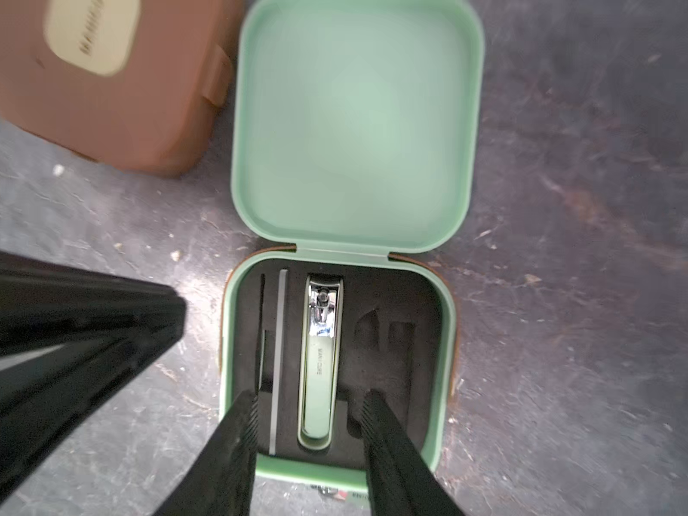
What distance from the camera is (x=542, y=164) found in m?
0.15

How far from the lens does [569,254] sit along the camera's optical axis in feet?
0.51

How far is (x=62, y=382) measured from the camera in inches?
2.65

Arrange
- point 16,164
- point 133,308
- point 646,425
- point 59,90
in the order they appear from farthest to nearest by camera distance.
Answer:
point 646,425, point 16,164, point 59,90, point 133,308

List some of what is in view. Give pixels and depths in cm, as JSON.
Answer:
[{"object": "slim file", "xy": [279, 357], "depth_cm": 14.7}, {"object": "open mint green case", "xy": [443, 357], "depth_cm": 14.9}, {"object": "closed brown case", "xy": [106, 81], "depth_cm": 11.2}, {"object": "mint clipper", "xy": [320, 357], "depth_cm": 15.0}]

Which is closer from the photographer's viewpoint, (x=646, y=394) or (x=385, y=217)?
(x=385, y=217)

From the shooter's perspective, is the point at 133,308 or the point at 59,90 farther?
the point at 59,90

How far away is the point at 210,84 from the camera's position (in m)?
0.13

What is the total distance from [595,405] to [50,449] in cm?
22.5

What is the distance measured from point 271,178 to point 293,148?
0.02 metres

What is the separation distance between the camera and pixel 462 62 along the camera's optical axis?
13.7 cm

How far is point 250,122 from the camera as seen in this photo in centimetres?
13.4

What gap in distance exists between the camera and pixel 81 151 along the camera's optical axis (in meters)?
0.11

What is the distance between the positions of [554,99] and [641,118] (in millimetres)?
40

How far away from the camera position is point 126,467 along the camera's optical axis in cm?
16.0

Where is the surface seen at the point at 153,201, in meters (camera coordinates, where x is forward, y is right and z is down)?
(0.145, -0.104, -0.029)

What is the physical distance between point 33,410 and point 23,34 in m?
0.15

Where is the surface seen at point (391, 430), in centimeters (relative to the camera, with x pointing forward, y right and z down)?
(7.8, 1.1, 4.1)
